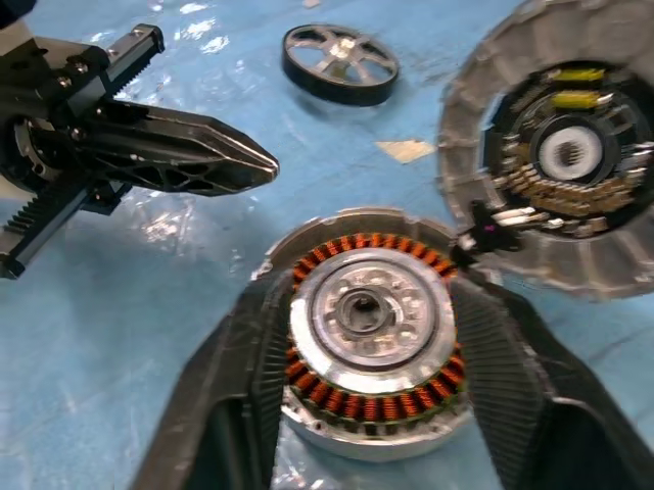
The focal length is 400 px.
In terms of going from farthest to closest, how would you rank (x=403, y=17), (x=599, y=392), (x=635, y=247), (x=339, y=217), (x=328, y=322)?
(x=403, y=17)
(x=339, y=217)
(x=328, y=322)
(x=635, y=247)
(x=599, y=392)

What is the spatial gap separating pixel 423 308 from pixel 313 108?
18.9 cm

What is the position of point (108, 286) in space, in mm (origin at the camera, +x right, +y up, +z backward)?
(-106, -19, -199)

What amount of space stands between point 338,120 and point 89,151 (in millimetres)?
165

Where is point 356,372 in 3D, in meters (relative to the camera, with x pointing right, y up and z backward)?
(0.011, -0.042, -0.135)

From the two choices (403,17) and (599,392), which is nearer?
(599,392)

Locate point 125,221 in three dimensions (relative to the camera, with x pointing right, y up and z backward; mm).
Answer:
(-112, 15, -228)

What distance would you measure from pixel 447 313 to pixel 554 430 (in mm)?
83

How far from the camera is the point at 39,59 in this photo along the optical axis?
0.467 ft

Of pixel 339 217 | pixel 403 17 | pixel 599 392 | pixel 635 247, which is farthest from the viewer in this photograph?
pixel 403 17

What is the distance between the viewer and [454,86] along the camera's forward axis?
0.143 meters

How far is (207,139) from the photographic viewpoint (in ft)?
0.480

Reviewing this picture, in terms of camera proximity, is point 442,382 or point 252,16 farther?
point 252,16

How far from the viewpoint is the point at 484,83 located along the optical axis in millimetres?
137

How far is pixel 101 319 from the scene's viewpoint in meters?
0.187

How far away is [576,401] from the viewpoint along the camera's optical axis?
0.060 meters

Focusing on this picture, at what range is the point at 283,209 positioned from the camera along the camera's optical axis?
0.224 metres

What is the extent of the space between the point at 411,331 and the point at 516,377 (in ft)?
0.239

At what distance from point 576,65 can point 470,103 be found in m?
0.034

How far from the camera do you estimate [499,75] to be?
133mm

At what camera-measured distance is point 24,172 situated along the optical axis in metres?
0.154

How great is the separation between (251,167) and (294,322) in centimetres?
5.9

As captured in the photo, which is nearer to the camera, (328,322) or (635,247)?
(635,247)
